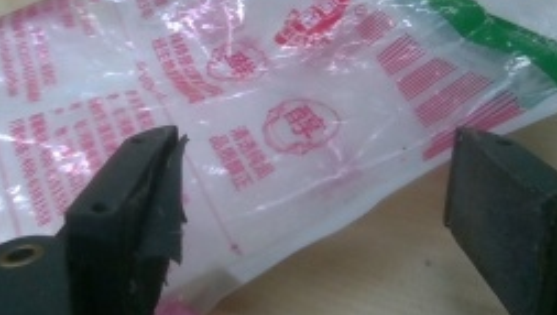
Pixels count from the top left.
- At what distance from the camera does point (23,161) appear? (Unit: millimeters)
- roughly 110 millimeters
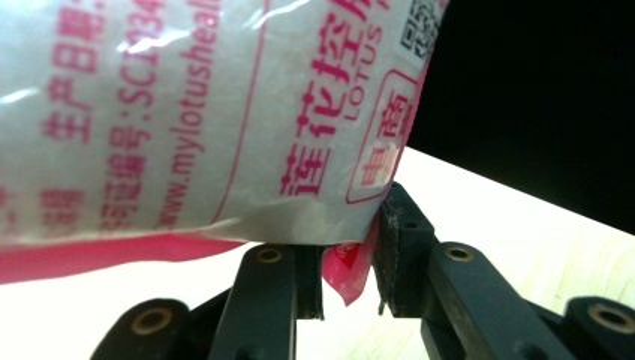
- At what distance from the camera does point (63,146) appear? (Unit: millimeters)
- roughly 45 millimeters
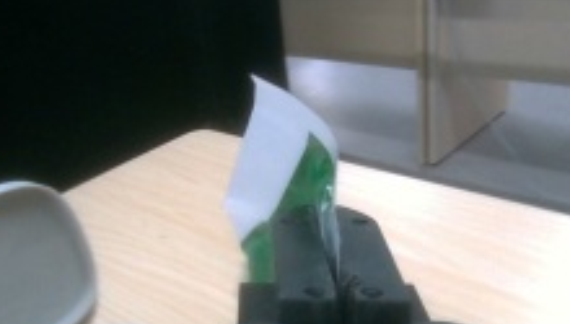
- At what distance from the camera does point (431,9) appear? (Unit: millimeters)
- roughly 1718 millimeters
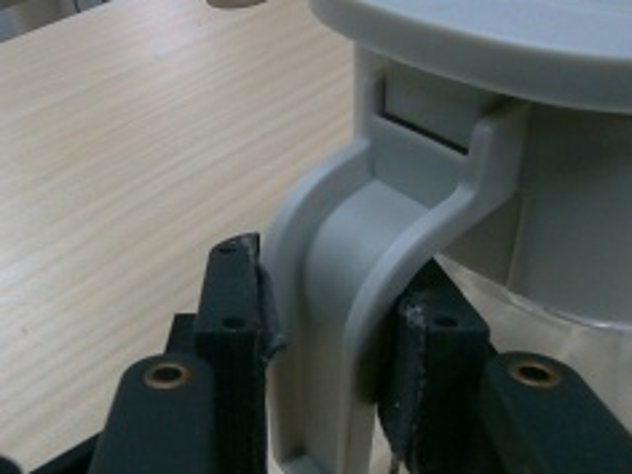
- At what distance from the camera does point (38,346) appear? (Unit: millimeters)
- roughly 181 millimeters
